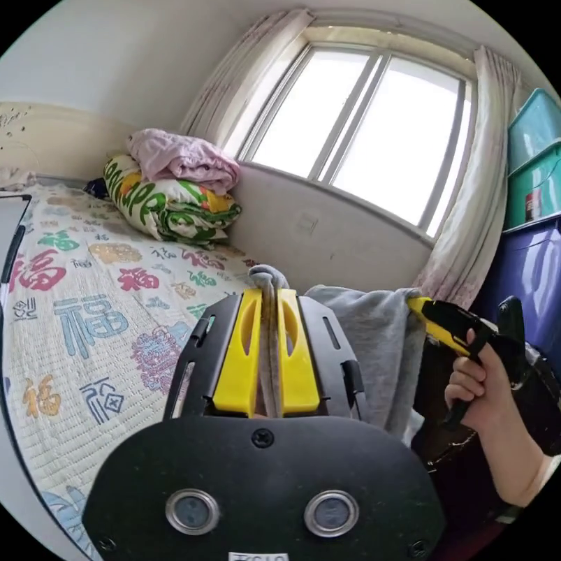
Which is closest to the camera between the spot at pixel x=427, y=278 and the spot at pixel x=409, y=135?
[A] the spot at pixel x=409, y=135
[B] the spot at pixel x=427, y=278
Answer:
B
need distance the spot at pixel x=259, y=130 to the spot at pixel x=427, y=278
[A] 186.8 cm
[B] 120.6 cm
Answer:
A
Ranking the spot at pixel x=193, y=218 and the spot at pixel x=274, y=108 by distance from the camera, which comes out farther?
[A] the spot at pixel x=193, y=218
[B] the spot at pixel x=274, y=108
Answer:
B
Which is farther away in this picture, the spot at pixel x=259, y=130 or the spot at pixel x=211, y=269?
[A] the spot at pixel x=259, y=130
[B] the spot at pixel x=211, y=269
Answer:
A
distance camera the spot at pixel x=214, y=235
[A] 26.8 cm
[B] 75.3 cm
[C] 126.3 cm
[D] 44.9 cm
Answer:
C
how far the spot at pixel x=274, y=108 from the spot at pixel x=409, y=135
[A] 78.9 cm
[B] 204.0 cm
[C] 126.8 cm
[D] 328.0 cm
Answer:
C
